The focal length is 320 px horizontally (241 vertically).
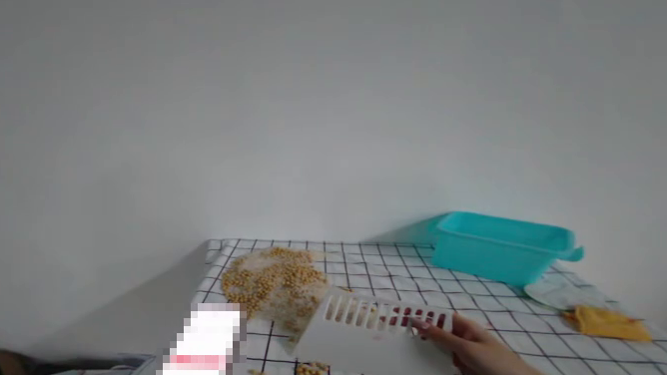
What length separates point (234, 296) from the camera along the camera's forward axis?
0.434m

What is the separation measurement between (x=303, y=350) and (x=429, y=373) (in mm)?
142

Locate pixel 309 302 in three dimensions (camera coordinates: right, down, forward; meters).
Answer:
(-0.029, 0.211, 0.413)

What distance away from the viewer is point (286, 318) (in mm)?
386

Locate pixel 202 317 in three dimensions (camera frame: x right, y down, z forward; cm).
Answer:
(-16.5, 21.7, 34.6)

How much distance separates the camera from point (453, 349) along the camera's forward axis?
30.3cm

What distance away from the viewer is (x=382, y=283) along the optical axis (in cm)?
52.4

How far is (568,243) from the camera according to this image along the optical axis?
55.7 centimetres

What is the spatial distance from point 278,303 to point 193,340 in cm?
13.5

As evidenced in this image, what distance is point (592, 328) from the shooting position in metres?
0.442

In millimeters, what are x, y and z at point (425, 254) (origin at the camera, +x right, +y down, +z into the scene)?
(184, 178, 651)

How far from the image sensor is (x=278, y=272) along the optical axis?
504 mm

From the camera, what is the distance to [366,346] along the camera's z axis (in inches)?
12.77

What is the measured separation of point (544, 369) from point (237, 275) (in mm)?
439

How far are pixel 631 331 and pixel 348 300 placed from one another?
39.4 cm

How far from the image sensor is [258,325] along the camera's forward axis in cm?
37.7

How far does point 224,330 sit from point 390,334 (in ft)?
0.658
